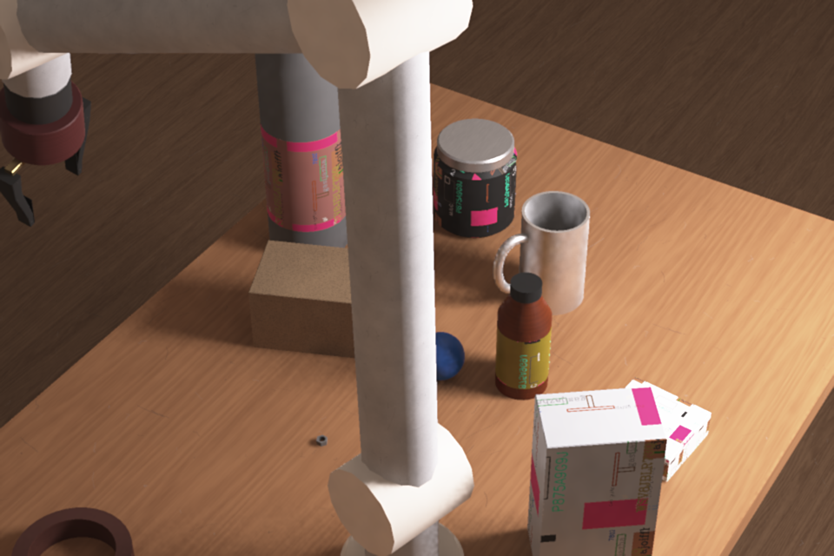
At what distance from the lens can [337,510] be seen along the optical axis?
4.400ft

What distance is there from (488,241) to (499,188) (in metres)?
0.067

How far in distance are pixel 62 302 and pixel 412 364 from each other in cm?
169.0

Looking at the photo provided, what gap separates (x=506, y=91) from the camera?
10.767ft

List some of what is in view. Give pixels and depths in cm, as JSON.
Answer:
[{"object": "box", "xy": [596, 473], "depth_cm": 133.3}]

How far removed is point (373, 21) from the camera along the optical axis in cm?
100.5

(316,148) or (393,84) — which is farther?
(316,148)

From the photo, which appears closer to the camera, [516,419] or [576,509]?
[576,509]

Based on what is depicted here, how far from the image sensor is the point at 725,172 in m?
3.070

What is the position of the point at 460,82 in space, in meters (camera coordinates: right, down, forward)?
(0.089, -0.397, 3.309)

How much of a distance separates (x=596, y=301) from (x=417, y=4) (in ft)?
2.384

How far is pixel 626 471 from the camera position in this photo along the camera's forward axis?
4.379ft

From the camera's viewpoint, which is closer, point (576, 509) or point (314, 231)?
point (576, 509)

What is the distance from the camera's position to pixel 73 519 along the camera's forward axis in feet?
4.727

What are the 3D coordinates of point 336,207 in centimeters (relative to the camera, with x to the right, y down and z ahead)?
(-8.5, -7.5, 172.2)

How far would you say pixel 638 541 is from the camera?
54.85 inches

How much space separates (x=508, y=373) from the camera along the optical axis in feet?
5.150

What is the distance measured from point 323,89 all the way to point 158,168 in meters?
1.522
